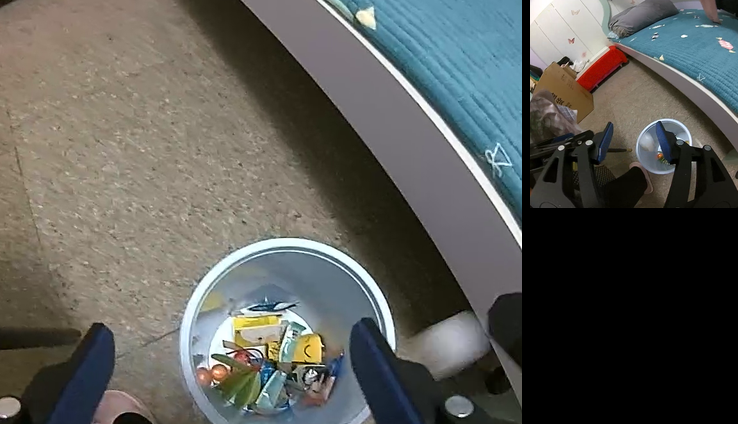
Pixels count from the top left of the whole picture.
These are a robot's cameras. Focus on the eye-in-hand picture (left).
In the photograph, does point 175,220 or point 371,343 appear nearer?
point 371,343

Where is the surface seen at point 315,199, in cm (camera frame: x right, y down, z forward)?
(10.9, -2.5, 78.4)

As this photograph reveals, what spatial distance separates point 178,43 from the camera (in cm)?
94.0

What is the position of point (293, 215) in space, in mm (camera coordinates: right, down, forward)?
(62, 5, 766)

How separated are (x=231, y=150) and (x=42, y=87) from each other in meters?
0.522

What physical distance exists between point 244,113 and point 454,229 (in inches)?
22.06

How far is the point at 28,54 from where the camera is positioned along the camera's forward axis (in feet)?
2.931

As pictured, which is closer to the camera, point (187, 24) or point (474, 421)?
point (474, 421)

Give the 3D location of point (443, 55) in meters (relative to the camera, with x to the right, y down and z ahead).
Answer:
(0.215, -0.183, 0.398)

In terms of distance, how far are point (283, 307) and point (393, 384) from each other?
1.857 ft

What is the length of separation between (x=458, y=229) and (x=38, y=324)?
0.694 m

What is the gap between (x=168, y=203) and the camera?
0.749m

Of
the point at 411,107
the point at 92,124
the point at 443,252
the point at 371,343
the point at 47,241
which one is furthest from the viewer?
the point at 92,124

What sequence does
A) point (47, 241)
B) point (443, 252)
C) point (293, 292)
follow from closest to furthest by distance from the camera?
point (443, 252) → point (293, 292) → point (47, 241)

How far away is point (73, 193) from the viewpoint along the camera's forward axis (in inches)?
28.97

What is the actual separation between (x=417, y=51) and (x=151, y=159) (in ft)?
1.855

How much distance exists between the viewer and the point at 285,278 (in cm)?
54.4

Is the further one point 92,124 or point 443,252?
point 92,124

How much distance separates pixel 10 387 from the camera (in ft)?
1.838

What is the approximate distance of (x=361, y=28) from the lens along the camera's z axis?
429 millimetres

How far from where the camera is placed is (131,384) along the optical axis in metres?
0.601

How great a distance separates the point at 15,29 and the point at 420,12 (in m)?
1.118

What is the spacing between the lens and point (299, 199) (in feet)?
2.562
